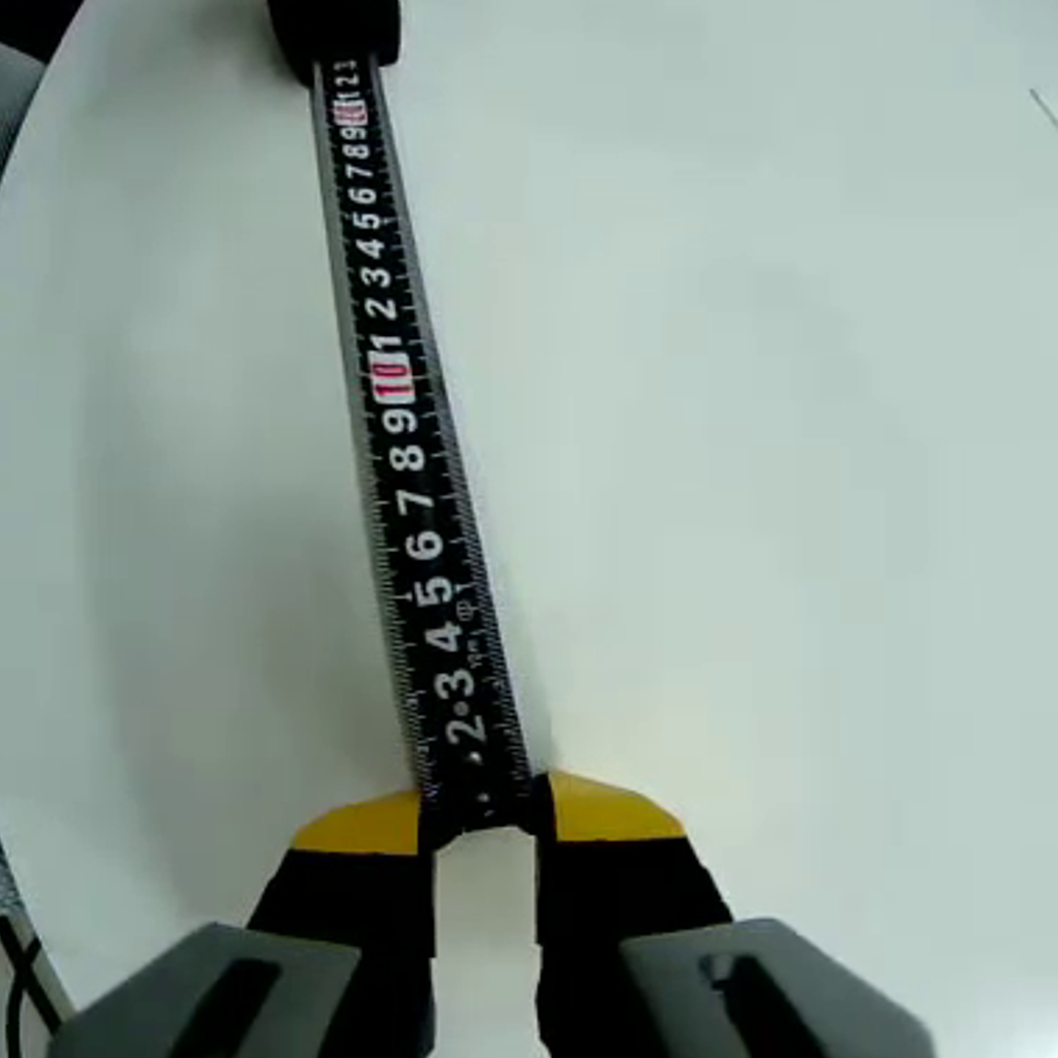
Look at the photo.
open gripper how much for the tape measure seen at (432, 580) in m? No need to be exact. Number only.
0.02
